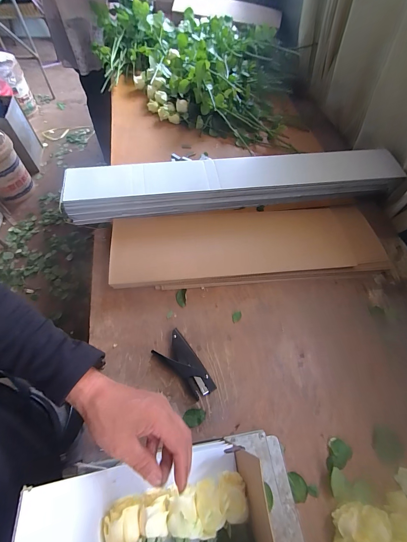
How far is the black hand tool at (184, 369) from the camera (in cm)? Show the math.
Edge pixels: (171, 339), (216, 388)
Physical size across the view ≈ 14.6 cm
Size in pixels = √((216 − 171)² + (388 − 339)²) = 67 px
Focal length ≈ 250 px
Depth = focal length × physical size / size in pixels = 250 × 14.6 / 67 = 54.5 cm
